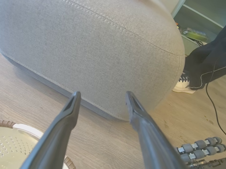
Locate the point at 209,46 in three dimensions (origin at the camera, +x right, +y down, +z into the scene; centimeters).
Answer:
(57.7, -22.7, 69.0)

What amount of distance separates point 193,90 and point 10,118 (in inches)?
39.54

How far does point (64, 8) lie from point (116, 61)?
5.79 inches

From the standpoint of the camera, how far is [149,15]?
260 millimetres

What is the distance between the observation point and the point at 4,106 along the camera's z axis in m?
0.340

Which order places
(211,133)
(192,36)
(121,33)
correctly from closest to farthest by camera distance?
(121,33) → (211,133) → (192,36)

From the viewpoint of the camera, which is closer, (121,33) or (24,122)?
(121,33)

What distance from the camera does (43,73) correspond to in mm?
328

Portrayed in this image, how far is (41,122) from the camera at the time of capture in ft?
1.171

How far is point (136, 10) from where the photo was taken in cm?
24.9

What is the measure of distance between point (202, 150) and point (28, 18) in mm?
529

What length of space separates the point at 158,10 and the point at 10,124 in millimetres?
454

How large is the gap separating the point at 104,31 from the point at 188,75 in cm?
75.8

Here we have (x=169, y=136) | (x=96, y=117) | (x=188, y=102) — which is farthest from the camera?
(x=188, y=102)

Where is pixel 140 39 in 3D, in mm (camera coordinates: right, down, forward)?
(53, -86, 220)

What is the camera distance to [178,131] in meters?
0.572

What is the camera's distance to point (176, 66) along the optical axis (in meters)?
0.244

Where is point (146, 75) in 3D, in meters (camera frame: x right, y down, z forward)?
(0.069, -0.018, 0.242)

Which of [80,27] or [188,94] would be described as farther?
[188,94]

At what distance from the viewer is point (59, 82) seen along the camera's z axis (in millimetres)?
328

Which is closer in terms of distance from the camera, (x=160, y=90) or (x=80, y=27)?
(x=80, y=27)

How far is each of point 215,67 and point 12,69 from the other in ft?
3.238

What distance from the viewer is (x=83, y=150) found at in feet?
1.179
